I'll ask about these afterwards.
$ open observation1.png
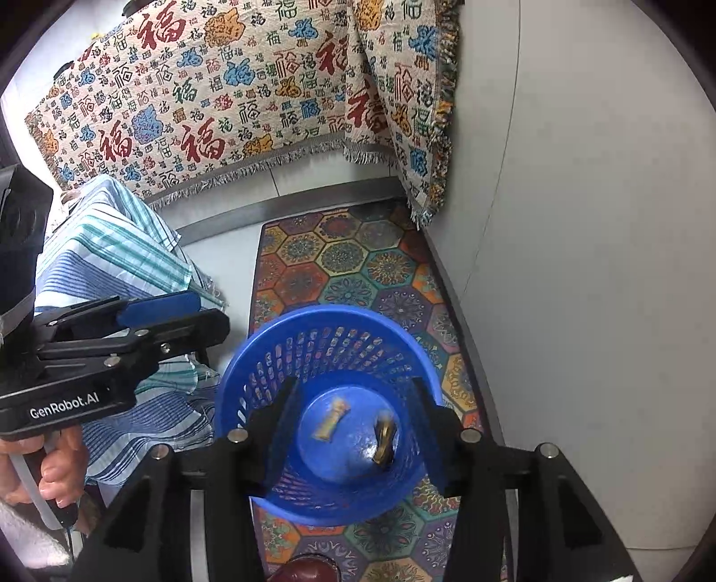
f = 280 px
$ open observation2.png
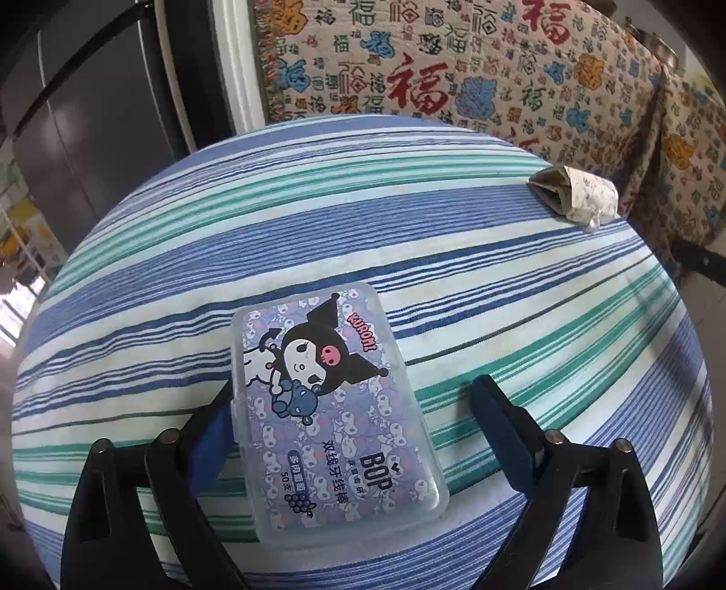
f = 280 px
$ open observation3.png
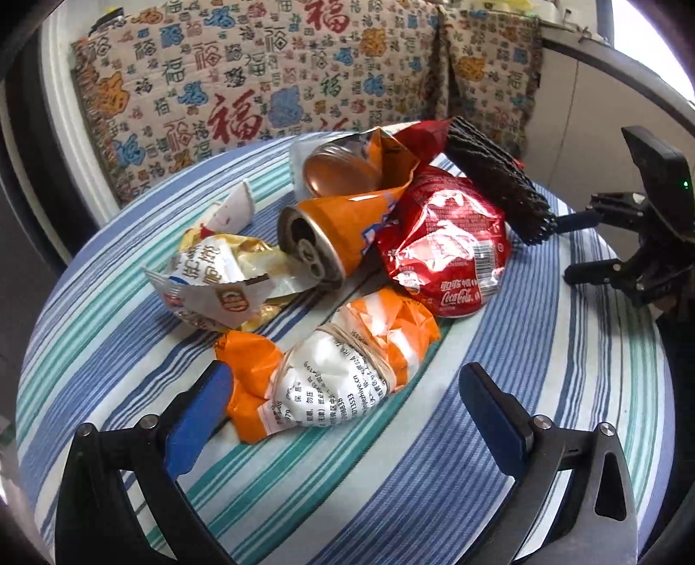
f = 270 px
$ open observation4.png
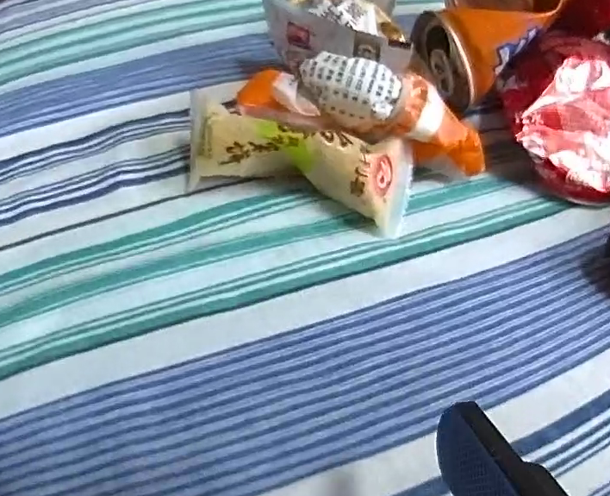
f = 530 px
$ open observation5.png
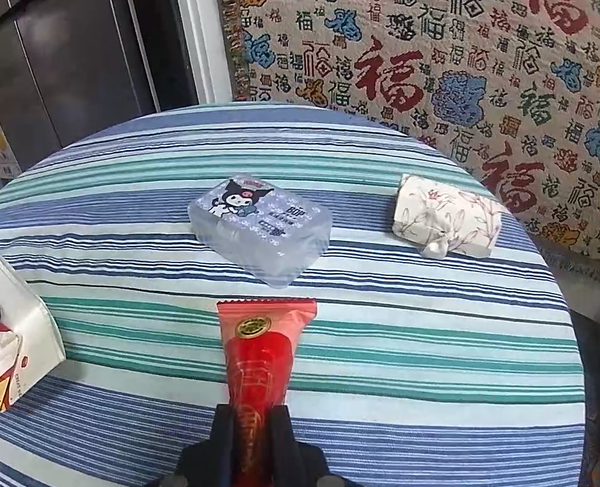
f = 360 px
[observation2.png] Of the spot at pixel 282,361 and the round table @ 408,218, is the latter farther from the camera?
yep
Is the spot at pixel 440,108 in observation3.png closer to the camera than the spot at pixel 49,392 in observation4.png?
nope
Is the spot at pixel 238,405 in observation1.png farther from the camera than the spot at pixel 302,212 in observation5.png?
yep
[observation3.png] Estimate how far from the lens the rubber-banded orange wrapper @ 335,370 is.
10.4cm
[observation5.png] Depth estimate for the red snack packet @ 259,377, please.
12.5cm
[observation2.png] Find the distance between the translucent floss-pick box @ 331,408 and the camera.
8.2cm
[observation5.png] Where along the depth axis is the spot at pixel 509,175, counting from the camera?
55.1cm
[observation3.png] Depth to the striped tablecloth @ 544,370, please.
12.4cm
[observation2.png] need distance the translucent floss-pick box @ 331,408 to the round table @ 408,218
13.9cm
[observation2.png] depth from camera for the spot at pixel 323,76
40.4cm
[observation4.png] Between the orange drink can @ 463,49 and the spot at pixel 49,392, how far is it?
21.6cm
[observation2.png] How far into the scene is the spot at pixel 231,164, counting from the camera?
24.2cm
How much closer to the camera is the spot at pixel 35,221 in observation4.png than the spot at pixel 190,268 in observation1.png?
18.8cm
